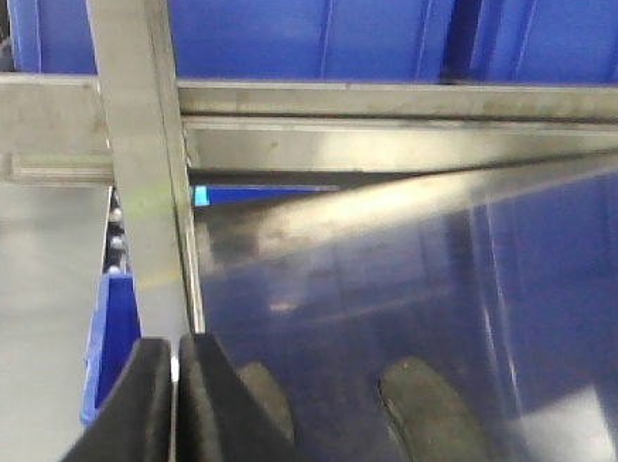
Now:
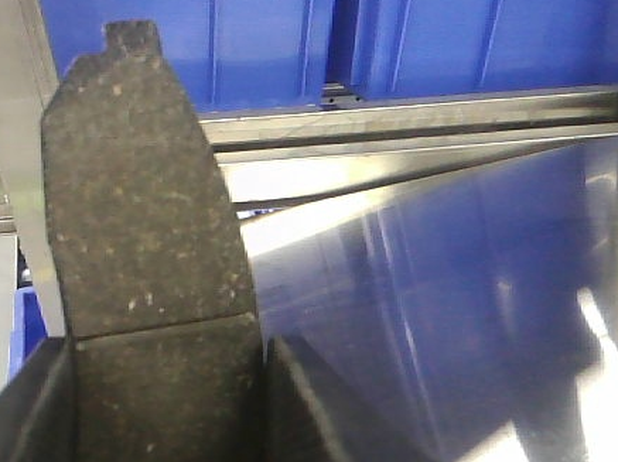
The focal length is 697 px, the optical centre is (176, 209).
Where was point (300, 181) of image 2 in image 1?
[409, 155]
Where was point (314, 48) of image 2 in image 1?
[433, 30]
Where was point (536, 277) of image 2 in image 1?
out of view
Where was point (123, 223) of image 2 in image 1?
moved
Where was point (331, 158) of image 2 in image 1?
[445, 133]
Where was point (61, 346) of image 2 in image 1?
on the gripper
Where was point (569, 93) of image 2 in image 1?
out of view
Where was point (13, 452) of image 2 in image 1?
on the gripper
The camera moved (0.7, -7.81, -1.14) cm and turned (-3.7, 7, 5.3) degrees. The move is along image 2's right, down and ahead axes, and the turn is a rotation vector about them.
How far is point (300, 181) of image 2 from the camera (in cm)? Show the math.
Match in image 1: (409, 155)
Lens distortion: small
Corrected for the turn = (409, 155) rotated by (3.7, -7, -5.3) degrees = (311, 95)
Disparity in y = 95 − 181 = -86 px
Pixels from centre = 95 − 209 = -114 px
Depth = (focal length × move down − pixels from centre × move ahead) / disparity = (697 × (-7.81) − (-114) × (-1.14)) / (-86) = (-5443.57 − 129.96) / (-86) = -5573.53 / (-86) = 64.8 cm
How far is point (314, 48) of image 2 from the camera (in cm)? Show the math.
Match in image 1: (433, 30)
Lens distortion: small
Corrected for the turn = (433, 30) rotated by (3.7, -7, -5.3) degrees = (325, -31)
Disparity in y = -31 − 48 = -79 px
Pixels from centre = -31 − 209 = -240 px
Depth = (focal length × move down − pixels from centre × move ahead) / disparity = (697 × (-7.81) − (-240) × (-1.14)) / (-79) = (-5443.57 − 273.6) / (-79) = -5717.17 / (-79) = 72.4 cm
